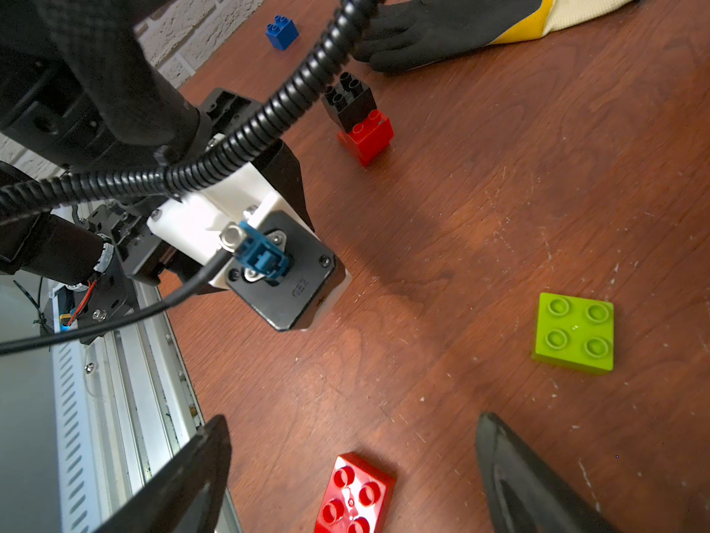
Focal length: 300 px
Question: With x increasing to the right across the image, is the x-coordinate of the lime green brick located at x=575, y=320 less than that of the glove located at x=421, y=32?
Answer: no

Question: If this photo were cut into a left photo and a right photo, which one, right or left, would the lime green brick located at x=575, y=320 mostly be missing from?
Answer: left

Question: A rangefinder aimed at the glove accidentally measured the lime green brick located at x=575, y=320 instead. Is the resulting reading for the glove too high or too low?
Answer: too low

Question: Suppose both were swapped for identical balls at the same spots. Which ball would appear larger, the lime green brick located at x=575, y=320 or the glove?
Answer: the lime green brick

